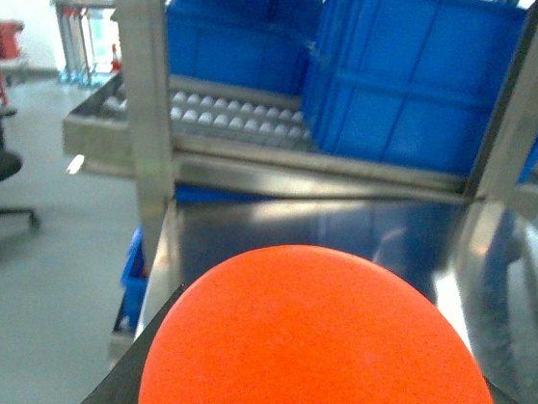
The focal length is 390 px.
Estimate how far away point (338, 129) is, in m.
0.755
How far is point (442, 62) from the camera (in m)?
0.689
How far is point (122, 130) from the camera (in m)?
0.666
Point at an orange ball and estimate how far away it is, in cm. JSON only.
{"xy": [315, 350], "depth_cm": 6.2}
